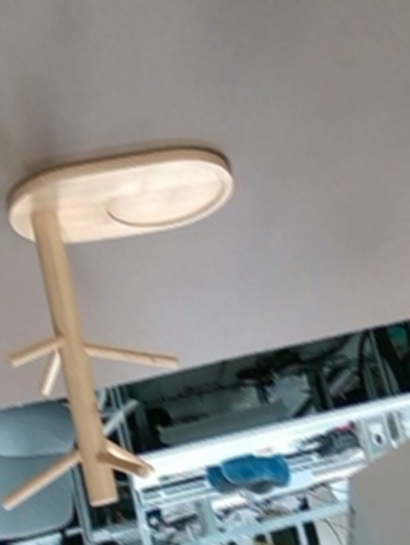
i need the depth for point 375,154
Approx. 85.1 cm
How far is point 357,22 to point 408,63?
Approx. 9.3 cm
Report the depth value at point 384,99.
Approx. 75.0 cm
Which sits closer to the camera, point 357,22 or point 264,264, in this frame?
Point 357,22
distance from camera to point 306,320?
Approx. 140.1 cm
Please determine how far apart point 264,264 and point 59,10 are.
Approx. 59.3 cm
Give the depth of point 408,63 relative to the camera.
Approx. 70.3 cm
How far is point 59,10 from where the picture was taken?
Approx. 55.2 cm
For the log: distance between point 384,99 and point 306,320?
Approx. 69.8 cm
